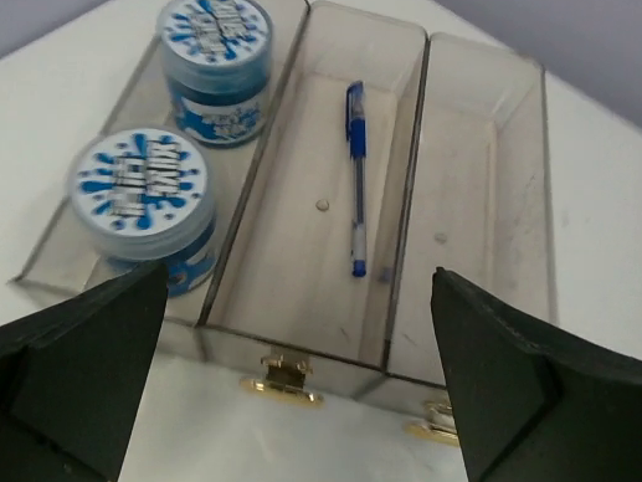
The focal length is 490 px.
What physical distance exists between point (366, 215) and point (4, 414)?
248mm

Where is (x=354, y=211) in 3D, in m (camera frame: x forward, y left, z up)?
(0.304, -0.021, 0.018)

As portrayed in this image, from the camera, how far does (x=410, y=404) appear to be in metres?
0.24

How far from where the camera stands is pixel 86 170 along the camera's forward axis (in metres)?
0.21

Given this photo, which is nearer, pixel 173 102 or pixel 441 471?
pixel 441 471

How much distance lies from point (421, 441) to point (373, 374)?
67 mm

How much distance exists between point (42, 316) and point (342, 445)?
181mm

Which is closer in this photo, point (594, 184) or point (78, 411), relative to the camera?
point (78, 411)

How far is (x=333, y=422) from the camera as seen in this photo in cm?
24.9

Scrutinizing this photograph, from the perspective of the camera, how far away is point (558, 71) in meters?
0.43

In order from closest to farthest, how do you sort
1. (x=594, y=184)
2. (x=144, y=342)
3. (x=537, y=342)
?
(x=537, y=342)
(x=144, y=342)
(x=594, y=184)

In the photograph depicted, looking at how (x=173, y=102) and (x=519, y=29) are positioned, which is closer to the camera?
(x=173, y=102)

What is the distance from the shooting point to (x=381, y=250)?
29.8 cm

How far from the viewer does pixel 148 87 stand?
1.073 feet

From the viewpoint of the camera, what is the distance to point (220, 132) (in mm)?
297

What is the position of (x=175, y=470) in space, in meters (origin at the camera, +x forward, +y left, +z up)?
(0.229, 0.068, -0.107)

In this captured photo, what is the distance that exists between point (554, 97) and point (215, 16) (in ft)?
0.88

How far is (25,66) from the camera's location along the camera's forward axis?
32.3 cm

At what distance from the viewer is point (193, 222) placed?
8.30 inches

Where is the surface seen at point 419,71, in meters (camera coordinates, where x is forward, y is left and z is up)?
(0.307, -0.062, 0.108)

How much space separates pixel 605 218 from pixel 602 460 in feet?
1.04

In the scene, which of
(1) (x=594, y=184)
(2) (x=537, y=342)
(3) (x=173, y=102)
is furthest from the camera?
(1) (x=594, y=184)

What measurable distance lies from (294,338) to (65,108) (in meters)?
0.21
